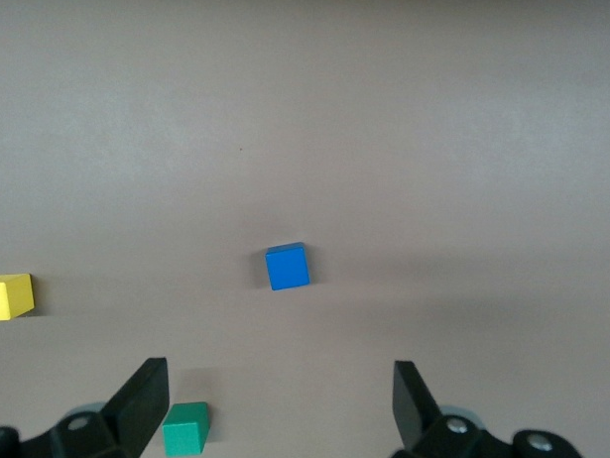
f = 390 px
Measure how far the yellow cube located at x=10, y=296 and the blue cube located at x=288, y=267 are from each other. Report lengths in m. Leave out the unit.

0.354

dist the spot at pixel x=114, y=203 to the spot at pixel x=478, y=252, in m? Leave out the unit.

0.515

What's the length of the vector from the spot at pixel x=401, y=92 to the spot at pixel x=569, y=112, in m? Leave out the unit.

0.243

